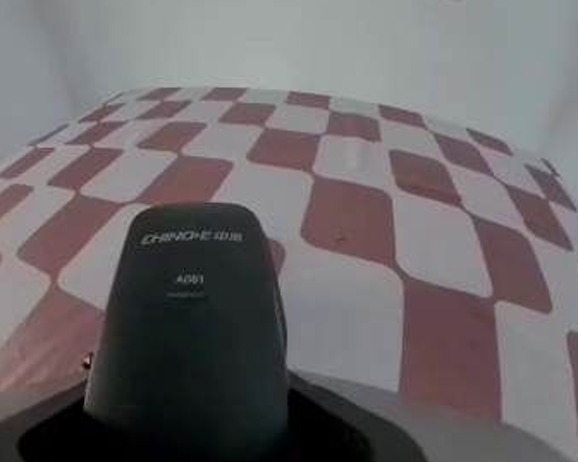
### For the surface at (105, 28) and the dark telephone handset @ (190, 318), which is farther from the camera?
surface at (105, 28)

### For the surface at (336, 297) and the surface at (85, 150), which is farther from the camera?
surface at (85, 150)

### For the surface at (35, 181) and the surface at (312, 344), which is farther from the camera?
surface at (35, 181)

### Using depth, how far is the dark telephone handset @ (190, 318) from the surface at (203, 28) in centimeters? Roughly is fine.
107

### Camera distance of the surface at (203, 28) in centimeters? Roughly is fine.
78

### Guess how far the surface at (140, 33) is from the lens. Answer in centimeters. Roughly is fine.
78

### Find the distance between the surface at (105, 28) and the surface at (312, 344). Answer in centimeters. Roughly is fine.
135

